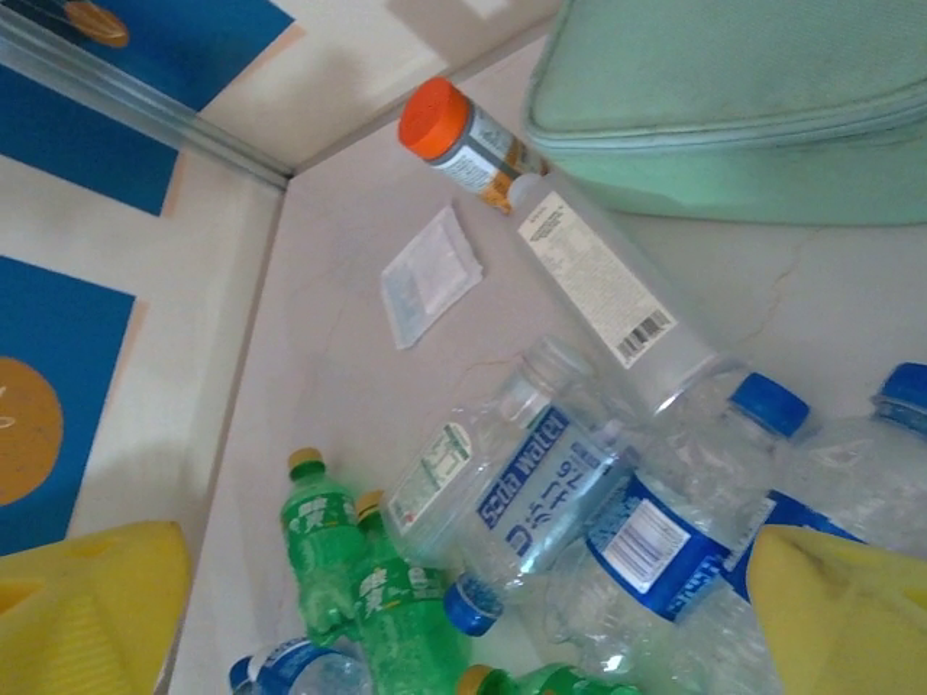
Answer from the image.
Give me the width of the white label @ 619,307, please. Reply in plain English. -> roughly 32 millimeters
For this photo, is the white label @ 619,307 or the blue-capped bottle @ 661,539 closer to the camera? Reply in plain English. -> The blue-capped bottle is nearer.
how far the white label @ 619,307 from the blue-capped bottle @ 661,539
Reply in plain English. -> Roughly 111 millimeters.
